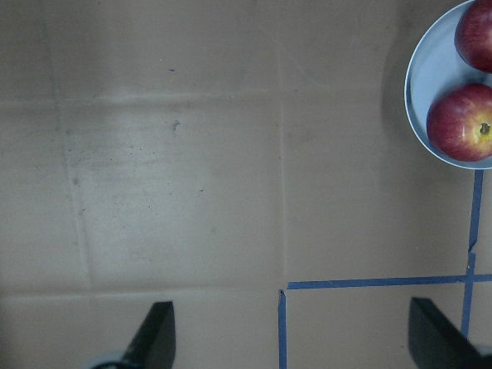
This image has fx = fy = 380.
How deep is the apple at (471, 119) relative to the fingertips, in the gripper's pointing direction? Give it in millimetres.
221 millimetres.
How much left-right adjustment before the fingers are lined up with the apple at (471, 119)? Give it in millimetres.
Right by 189 millimetres.
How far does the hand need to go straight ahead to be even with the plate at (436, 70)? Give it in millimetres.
278 millimetres.
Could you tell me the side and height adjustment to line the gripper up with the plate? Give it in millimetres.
Right by 178 millimetres and up by 141 millimetres.
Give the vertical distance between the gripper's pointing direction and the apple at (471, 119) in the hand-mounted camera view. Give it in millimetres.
Up by 85 millimetres.
